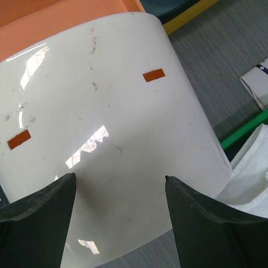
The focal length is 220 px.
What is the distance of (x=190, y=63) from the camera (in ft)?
1.31

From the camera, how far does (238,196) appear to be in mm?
292

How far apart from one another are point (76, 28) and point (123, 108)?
0.07m

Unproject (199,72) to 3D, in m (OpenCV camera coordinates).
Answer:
(0.118, -0.111, 0.401)

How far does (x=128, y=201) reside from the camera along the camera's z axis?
0.15 meters

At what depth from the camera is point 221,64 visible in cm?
40.4

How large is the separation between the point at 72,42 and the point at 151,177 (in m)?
0.11

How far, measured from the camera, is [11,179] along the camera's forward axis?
0.15 metres

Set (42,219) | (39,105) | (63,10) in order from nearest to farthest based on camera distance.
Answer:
(42,219), (39,105), (63,10)

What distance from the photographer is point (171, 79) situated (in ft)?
0.53

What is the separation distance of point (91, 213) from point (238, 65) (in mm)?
385

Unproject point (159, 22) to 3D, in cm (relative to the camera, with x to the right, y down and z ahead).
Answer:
(2.1, -9.1, 17.9)

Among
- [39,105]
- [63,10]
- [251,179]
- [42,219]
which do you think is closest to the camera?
[42,219]

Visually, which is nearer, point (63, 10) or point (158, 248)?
point (63, 10)

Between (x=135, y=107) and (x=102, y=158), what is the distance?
0.133 ft

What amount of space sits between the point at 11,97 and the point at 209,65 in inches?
13.92

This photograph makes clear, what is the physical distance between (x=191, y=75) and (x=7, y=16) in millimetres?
299

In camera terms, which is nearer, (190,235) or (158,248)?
(190,235)

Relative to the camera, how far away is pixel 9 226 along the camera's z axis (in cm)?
6.0

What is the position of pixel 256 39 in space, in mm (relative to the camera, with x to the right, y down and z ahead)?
(225, -175, 411)

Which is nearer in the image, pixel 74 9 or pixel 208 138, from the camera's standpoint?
pixel 208 138

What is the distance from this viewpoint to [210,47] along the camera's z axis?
1.324ft

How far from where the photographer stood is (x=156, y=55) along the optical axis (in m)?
0.16
